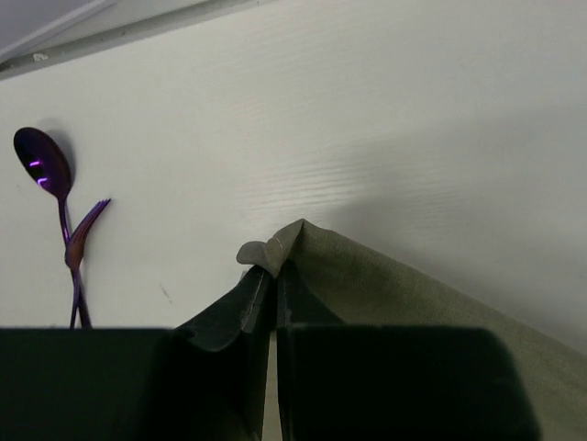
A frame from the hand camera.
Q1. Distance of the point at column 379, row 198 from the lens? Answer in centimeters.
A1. Approximately 22.7 centimeters.

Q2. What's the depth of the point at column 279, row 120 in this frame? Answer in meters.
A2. Somewhere near 0.239 meters.

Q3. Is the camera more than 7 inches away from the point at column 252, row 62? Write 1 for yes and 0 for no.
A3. 1

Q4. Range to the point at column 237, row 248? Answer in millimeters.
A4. It's roughly 252 millimeters from the lens.

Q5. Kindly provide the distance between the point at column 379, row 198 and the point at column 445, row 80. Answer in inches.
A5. About 3.2 inches.

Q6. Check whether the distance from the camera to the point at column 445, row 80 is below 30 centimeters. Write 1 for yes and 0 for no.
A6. 1

